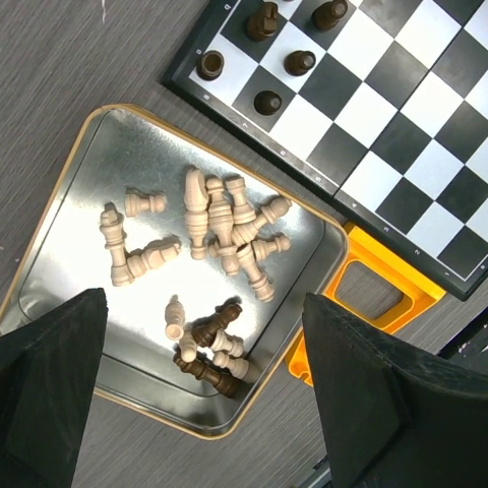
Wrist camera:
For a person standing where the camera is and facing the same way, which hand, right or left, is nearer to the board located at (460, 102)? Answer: right
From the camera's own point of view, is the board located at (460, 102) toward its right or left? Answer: right
